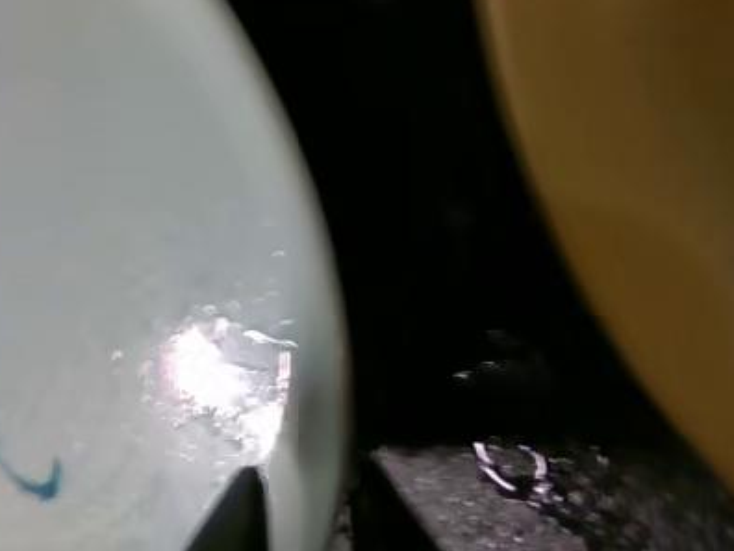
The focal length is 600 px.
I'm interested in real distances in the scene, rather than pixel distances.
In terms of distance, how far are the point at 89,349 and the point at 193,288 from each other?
0.025 m

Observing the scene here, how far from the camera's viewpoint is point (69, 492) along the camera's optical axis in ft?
0.367

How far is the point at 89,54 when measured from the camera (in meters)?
0.083

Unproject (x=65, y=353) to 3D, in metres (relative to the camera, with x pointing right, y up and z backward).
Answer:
(-0.054, -0.014, -0.101)

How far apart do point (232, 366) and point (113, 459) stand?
0.111 feet

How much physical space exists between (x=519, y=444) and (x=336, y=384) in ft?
0.101

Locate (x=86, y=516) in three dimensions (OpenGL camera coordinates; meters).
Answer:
(-0.056, -0.049, -0.113)

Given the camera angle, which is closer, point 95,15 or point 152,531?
point 95,15

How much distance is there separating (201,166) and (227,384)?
0.035 metres

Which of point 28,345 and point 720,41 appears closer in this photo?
point 720,41

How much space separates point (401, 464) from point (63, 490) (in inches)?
2.65

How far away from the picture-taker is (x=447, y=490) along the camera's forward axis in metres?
0.105

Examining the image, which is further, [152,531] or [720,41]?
[152,531]

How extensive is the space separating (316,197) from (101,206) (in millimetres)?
34

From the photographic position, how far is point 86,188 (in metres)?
0.090

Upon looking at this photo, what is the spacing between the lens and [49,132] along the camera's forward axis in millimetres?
88

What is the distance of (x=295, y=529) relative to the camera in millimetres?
101

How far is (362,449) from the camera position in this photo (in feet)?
0.332

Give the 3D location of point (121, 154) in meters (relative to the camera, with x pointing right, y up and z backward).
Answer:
(-0.037, 0.018, -0.088)

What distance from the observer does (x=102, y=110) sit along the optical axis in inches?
3.38

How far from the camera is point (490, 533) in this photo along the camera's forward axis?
10.5cm
